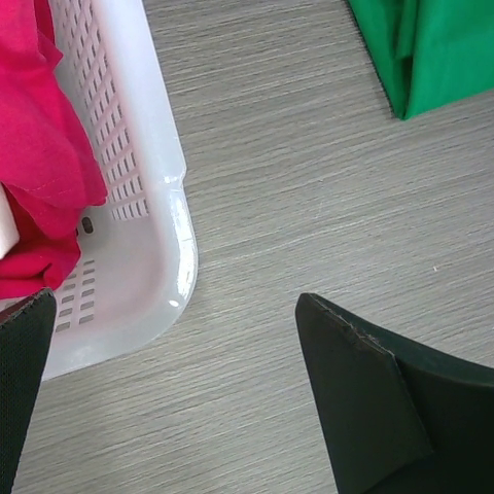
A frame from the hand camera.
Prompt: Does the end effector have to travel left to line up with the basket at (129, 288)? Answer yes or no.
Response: yes

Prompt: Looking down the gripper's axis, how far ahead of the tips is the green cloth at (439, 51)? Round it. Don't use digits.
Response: eighteen centimetres

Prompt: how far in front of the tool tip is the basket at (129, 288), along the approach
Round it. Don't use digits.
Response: two centimetres

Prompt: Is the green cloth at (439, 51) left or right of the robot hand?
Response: right

